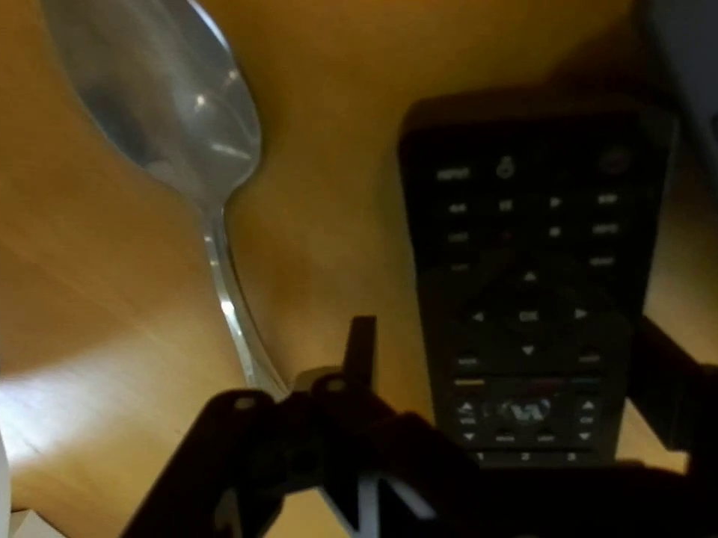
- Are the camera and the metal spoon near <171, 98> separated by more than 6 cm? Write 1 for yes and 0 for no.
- 1
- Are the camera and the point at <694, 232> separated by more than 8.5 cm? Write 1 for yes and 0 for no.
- 1
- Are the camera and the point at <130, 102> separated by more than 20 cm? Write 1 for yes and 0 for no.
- 0
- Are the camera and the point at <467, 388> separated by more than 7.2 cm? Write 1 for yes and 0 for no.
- 1
